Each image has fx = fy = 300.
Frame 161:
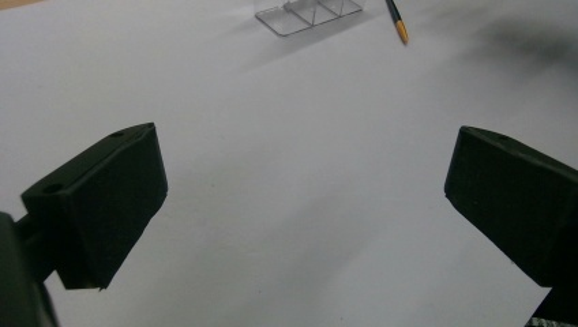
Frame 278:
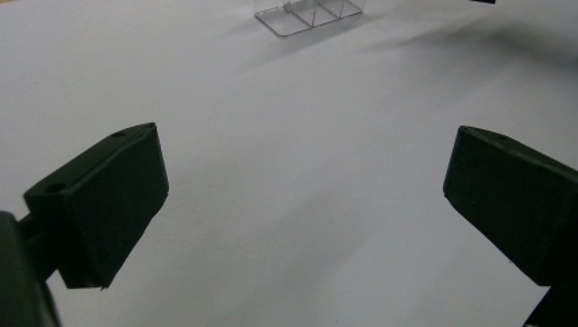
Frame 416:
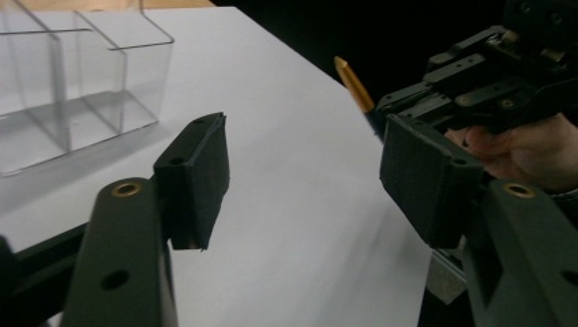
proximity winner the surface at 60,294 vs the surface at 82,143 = The surface at 60,294.
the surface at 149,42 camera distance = 24.3 centimeters.
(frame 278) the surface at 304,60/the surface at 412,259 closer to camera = The surface at 412,259.
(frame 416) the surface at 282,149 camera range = 33.9 centimeters.
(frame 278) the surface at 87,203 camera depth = 6.1 centimeters.
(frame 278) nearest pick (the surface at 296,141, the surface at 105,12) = The surface at 296,141.
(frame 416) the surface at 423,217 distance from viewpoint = 8.4 centimeters.
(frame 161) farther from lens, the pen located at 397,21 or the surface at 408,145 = The pen located at 397,21.
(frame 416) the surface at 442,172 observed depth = 7.6 centimeters.
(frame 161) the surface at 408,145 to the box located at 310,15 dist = 19.3 centimeters.
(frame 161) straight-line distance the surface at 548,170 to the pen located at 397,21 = 33.4 centimeters.
